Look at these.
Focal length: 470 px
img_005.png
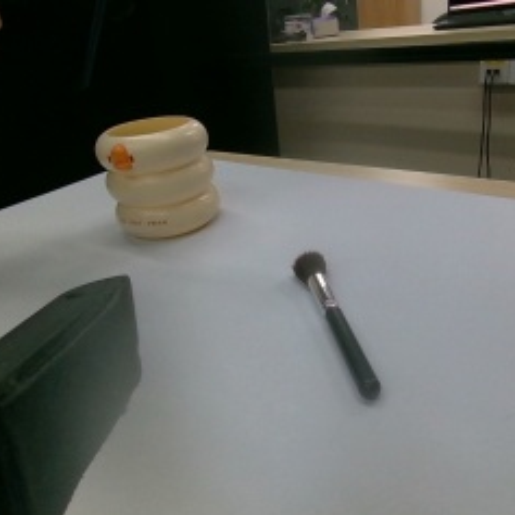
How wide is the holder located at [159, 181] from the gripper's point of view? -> about 9.4 centimeters
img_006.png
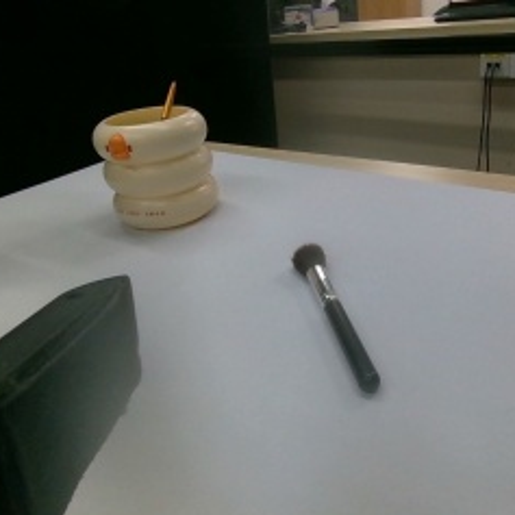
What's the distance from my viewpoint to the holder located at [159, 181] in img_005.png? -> about 42.1 centimeters
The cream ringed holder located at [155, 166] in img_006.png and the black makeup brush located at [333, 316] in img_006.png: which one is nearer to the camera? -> the black makeup brush
